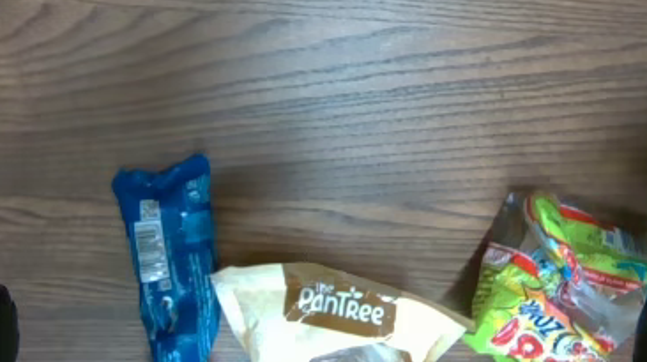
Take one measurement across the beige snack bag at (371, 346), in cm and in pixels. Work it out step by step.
Real span ≈ 12.6 cm
Opposite edges: (244, 346), (449, 346)
Span in the image = 449 − 244 = 205 px
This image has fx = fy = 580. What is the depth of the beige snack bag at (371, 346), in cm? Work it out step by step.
Depth = focal length × real span ÷ span in the image = 580 × 12.6 ÷ 205 = 35.6 cm
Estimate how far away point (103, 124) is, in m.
0.364
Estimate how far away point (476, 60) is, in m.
0.392
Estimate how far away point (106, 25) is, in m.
0.360
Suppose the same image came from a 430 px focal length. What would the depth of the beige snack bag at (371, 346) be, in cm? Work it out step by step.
Depth = focal length × real span ÷ span in the image = 430 × 12.6 ÷ 205 = 26.4 cm
